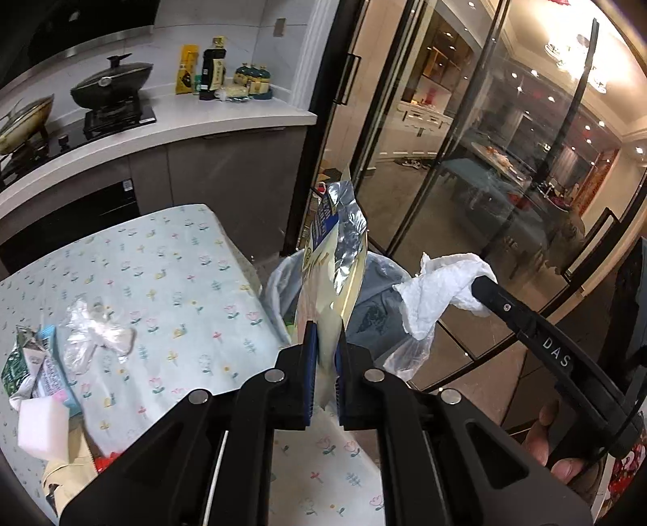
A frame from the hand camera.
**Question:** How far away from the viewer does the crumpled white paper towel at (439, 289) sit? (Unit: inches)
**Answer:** Roughly 7 inches

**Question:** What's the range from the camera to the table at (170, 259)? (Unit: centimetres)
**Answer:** Roughly 32 centimetres

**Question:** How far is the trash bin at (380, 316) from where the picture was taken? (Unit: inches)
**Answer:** Roughly 19 inches

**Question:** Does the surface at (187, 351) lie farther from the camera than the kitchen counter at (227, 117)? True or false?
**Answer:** False

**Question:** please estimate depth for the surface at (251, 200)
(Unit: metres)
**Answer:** Roughly 0.91 metres

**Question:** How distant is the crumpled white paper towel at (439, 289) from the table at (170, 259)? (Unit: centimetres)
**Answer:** Roughly 35 centimetres

